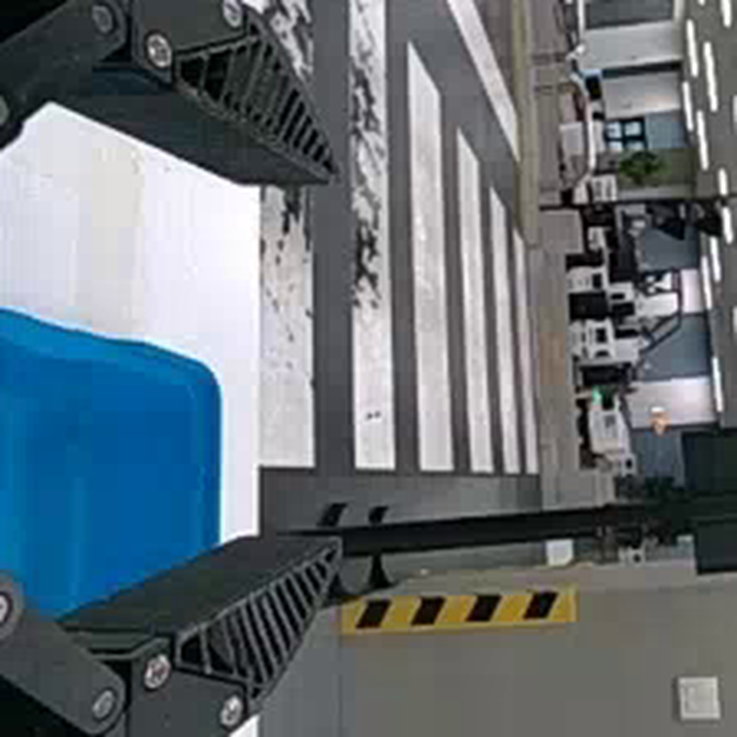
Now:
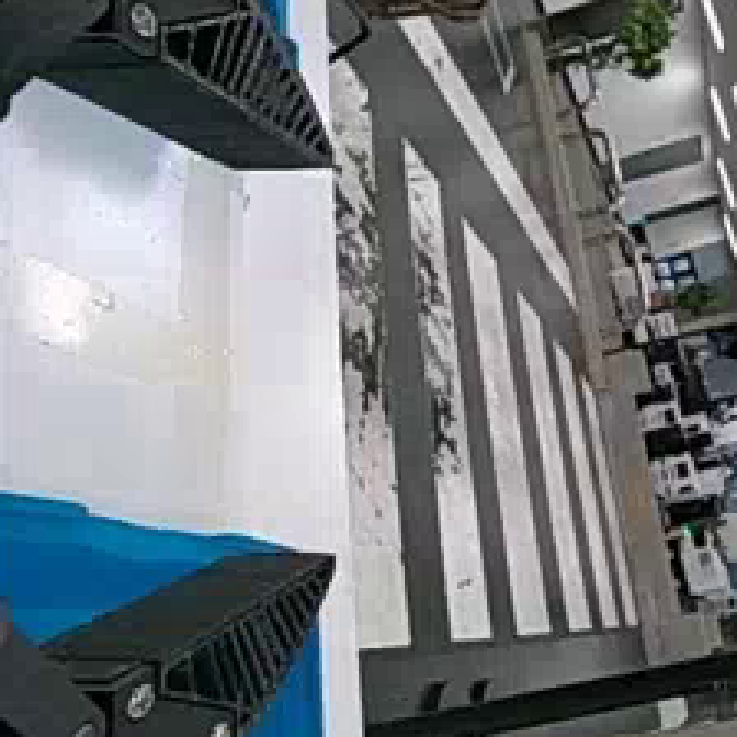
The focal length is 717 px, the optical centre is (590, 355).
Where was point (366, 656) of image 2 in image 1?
[268, 472]
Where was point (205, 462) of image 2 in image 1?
[112, 267]
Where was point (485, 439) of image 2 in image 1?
[407, 275]
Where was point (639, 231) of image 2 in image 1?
[595, 86]
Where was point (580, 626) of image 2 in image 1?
[482, 468]
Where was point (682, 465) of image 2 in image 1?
[602, 330]
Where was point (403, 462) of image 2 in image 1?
[320, 288]
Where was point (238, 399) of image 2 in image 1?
[148, 208]
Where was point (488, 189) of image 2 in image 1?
[440, 13]
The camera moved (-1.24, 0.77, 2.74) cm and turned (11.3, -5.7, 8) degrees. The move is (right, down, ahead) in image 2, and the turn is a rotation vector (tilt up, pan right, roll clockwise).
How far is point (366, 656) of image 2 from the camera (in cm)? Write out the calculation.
In image 1: (268, 472)
Lens distortion: small
With the camera's turn undone = (268, 472) rotated by (-11.3, 5.7, -8) degrees = (364, 657)
Disparity in x = 364 − 366 = -2 px, too small to triangulate
Depth by eye ≈ 198.1 cm
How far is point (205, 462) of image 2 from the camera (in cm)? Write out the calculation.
In image 1: (112, 267)
Lens distortion: small
With the camera's turn undone = (112, 267) rotated by (-11.3, 5.7, -8) degrees = (210, 469)
Disparity in y = 469 − 462 = 7 px, too small to triangulate
Depth by eye ≈ 47.2 cm
